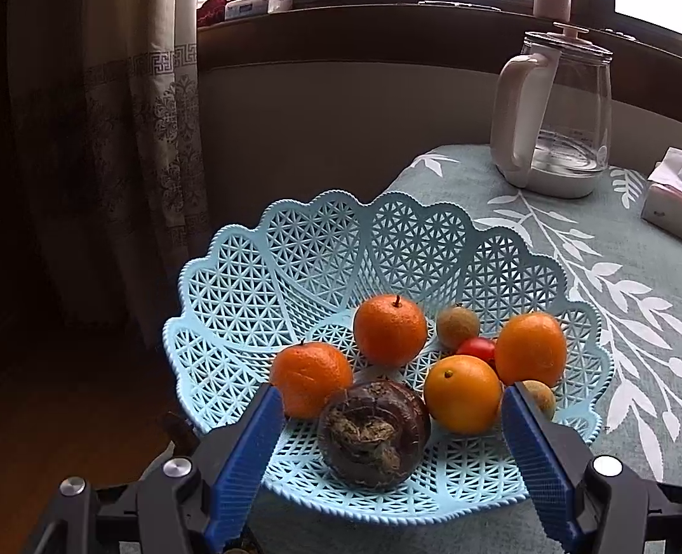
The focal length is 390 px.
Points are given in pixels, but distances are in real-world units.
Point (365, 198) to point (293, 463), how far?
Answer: It comes to 69.7 cm.
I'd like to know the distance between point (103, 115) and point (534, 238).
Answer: Roughly 95.7 cm in a straight line.
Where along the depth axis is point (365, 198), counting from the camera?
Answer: Maybe 79.8 cm.
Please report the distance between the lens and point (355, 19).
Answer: 61.0 cm, roughly.
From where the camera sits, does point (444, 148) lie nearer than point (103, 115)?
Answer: yes
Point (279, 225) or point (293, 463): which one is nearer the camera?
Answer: The nearer one is point (293, 463).
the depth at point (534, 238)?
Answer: About 32.0 cm.
